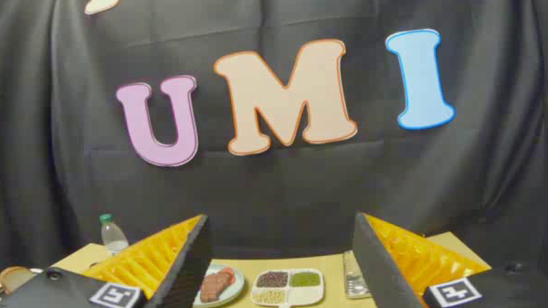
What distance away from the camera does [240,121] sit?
842mm

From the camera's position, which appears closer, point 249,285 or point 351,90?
point 249,285

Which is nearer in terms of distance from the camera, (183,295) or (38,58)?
(183,295)

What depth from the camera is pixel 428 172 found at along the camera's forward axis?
2.558 feet

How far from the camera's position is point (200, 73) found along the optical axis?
0.832m

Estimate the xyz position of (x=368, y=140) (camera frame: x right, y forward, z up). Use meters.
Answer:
(0.259, 0.795, 0.038)

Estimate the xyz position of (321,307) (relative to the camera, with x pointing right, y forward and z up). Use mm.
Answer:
(95, 571, -392)

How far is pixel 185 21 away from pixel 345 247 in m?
0.938

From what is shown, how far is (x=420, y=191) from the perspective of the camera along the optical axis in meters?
0.794

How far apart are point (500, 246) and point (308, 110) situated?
86.7 cm

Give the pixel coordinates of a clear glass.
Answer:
(356,275)

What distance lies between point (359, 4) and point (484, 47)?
1.326ft

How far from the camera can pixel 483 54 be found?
662 millimetres

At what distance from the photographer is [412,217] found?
81.1cm

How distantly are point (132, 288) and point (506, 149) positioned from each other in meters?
0.951

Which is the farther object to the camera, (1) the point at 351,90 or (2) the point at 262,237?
(2) the point at 262,237

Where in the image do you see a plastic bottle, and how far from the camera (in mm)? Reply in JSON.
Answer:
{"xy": [114, 234], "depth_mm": 666}

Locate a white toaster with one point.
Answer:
(10, 281)

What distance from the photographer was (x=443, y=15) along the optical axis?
0.675 metres

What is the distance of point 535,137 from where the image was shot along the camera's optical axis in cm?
66.7
